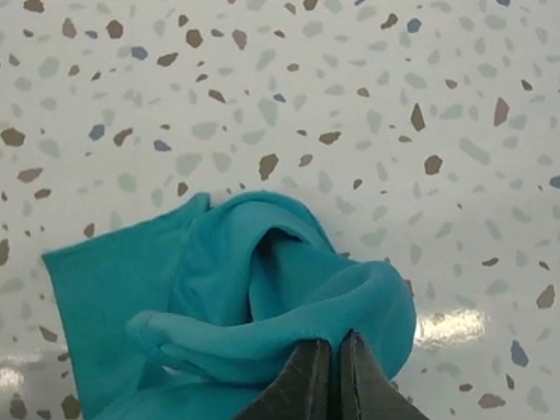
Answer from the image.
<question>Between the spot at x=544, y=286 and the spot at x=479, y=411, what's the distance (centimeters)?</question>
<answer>I'd say 11.7 cm.</answer>
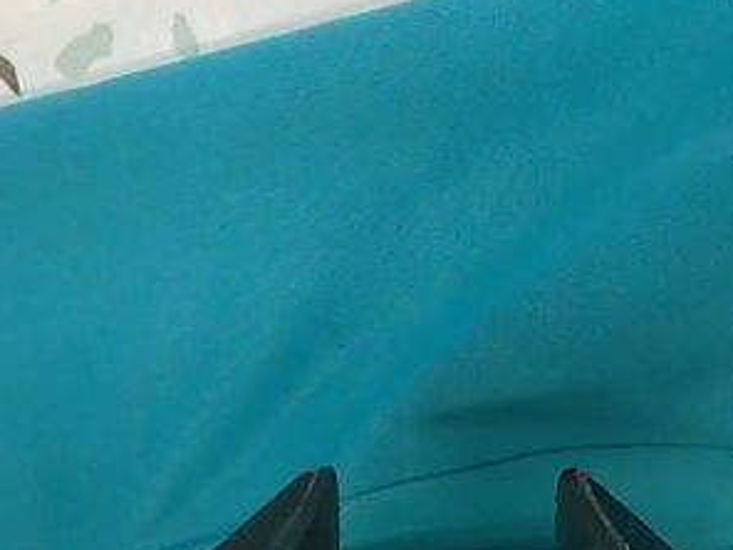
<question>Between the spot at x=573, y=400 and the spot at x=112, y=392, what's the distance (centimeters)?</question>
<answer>I'd say 9.9 cm.</answer>
